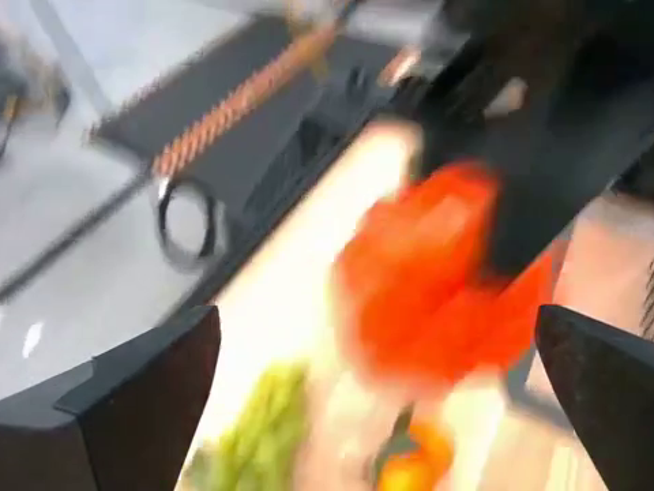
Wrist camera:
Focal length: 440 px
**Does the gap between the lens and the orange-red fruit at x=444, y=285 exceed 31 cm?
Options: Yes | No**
No

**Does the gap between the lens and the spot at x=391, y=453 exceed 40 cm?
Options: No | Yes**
No

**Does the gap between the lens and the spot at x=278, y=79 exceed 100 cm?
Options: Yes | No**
Yes

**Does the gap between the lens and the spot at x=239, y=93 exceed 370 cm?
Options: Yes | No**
No

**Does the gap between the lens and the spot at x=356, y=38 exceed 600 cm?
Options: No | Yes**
No

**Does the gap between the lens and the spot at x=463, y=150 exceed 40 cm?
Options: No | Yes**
No

